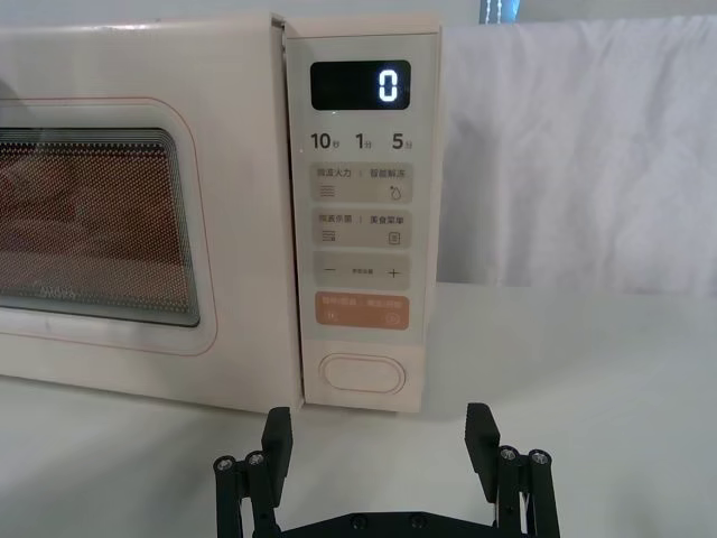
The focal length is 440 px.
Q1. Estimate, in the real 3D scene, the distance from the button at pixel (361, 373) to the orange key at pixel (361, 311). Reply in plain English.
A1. As the crow flies, the button to the orange key is 0.046 metres.

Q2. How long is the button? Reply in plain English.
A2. The maximum extent of the button is roughly 0.058 metres.

